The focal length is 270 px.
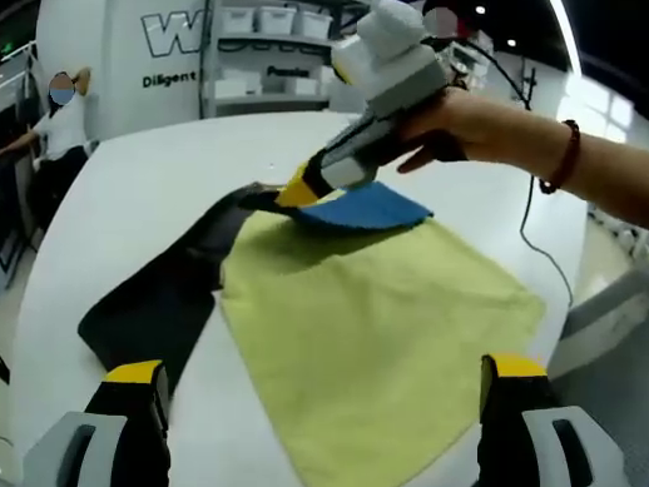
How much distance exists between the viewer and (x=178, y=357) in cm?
18.5

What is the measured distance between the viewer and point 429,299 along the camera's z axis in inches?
10.82

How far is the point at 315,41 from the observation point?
182.7 centimetres

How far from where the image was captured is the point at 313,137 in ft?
2.490

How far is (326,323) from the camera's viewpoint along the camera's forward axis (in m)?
0.240

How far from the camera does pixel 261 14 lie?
148.8 centimetres

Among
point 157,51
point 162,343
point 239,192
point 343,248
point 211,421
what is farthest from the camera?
point 157,51

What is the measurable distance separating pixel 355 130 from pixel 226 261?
0.193 m

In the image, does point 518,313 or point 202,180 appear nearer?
point 518,313

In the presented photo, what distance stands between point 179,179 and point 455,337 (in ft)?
1.693

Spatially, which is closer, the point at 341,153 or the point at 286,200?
the point at 341,153

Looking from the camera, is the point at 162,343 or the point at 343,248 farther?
the point at 343,248

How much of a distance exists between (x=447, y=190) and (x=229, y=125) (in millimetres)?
726

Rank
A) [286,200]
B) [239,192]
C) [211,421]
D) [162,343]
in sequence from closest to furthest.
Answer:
[211,421] → [162,343] → [286,200] → [239,192]

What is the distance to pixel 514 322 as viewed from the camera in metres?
0.252

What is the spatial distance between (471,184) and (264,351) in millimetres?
645

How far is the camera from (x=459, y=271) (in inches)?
12.62

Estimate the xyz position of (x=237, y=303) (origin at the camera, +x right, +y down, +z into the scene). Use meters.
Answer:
(-0.083, 0.058, 0.242)

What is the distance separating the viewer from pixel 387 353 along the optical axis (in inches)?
8.61

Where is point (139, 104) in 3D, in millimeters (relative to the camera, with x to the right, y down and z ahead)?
(-1707, -1278, 1767)

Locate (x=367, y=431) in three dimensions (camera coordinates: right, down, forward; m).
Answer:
(0.032, 0.140, 0.160)

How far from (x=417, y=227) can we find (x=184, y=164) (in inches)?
19.34

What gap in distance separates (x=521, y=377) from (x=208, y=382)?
207 millimetres
